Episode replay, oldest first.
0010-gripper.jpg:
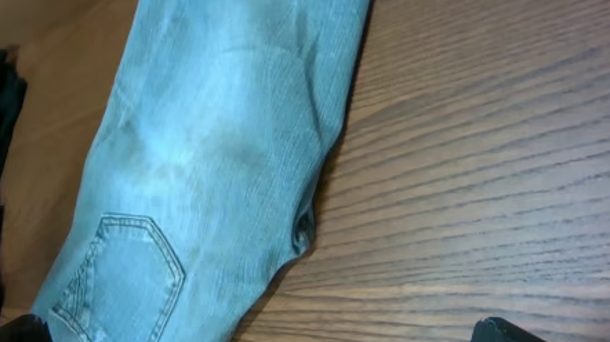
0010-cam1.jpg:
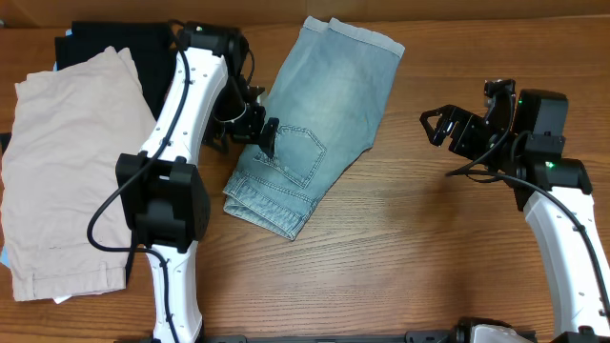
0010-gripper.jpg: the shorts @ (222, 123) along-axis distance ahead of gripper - 11.0 inches.
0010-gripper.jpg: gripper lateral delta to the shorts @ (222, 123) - Left: 1.3 inches.
